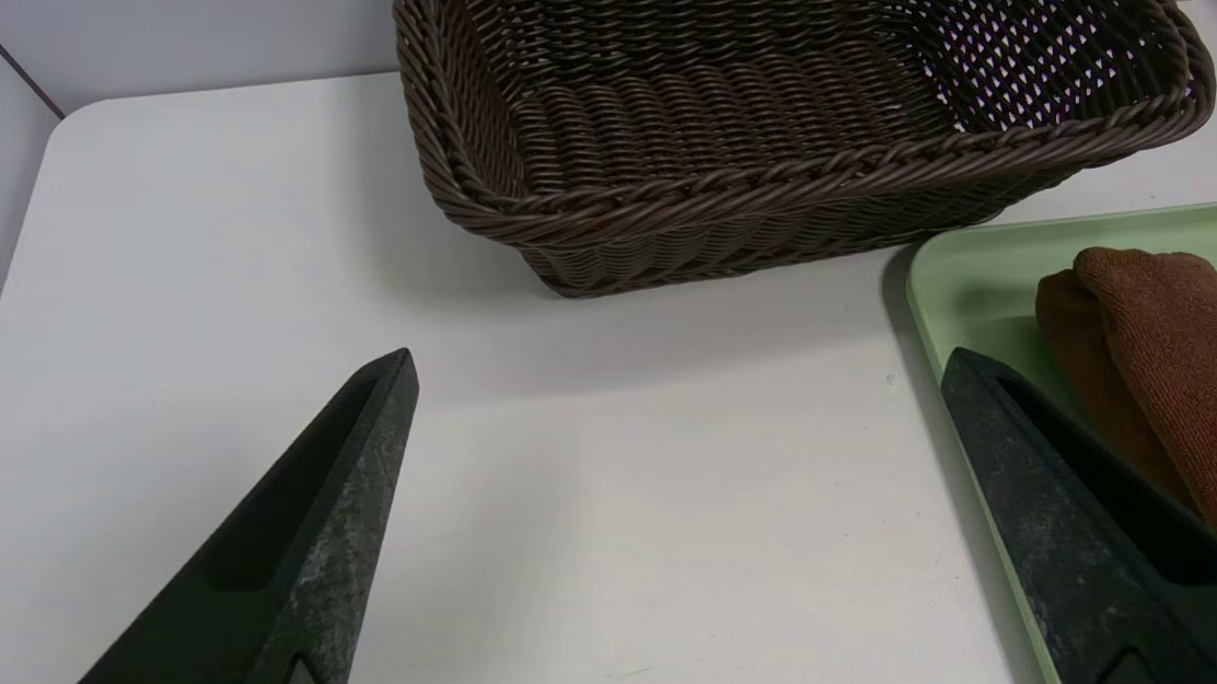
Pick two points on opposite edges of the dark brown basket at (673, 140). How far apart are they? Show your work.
Real size ≈ 26.1 cm
Edges: (418, 148), (1146, 148)
Size in pixels = 1146 − 418 = 728 px
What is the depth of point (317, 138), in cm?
38.2
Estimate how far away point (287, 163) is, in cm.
37.6
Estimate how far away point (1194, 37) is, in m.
0.269
